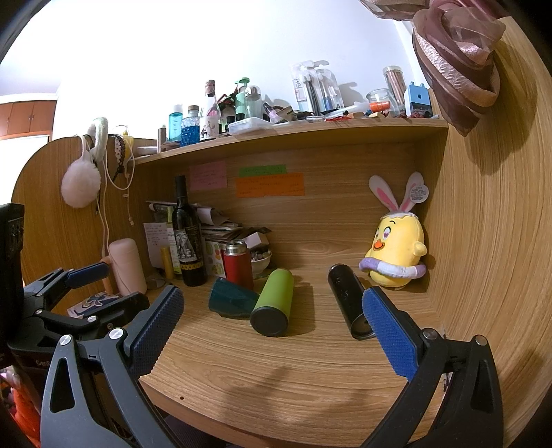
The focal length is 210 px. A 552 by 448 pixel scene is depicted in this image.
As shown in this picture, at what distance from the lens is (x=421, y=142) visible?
385 millimetres

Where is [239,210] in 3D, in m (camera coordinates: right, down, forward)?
(-0.100, -0.058, 0.661)

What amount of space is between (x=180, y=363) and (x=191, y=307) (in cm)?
18.0

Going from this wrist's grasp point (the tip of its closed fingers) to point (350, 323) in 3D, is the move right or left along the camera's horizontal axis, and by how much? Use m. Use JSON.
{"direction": "right", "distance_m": 0.124}

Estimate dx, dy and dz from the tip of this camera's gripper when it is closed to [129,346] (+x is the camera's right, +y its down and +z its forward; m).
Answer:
(-0.056, 0.008, -0.071)

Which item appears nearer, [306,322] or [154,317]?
[154,317]

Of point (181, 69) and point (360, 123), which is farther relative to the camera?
point (181, 69)

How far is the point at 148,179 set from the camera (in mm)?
586

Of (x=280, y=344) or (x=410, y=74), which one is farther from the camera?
(x=410, y=74)

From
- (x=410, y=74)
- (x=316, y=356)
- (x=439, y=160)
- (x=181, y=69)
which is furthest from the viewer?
(x=181, y=69)

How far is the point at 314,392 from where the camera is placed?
0.21 metres

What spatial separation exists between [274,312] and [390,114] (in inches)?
15.85

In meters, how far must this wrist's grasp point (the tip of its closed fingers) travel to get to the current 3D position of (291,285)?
0.33

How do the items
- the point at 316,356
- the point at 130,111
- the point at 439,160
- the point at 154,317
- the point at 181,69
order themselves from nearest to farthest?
the point at 154,317
the point at 316,356
the point at 439,160
the point at 181,69
the point at 130,111

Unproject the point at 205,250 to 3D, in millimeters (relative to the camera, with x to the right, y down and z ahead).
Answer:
(-190, 59, 585)

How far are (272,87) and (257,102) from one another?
146mm

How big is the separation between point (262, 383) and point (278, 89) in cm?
70.4

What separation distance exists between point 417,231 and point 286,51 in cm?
63.8

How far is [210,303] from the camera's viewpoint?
384 mm

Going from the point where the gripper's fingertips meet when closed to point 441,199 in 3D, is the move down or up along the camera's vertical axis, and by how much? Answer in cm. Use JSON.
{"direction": "up", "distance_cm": 9.6}

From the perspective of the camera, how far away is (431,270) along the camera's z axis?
0.37 m

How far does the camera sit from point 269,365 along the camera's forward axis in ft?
0.90

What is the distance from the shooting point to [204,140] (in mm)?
437

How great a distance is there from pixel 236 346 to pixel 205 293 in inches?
8.73

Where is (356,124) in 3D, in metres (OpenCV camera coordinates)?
(0.142, -0.176, 0.307)

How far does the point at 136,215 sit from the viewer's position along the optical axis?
54.7 cm

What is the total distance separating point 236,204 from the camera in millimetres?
660
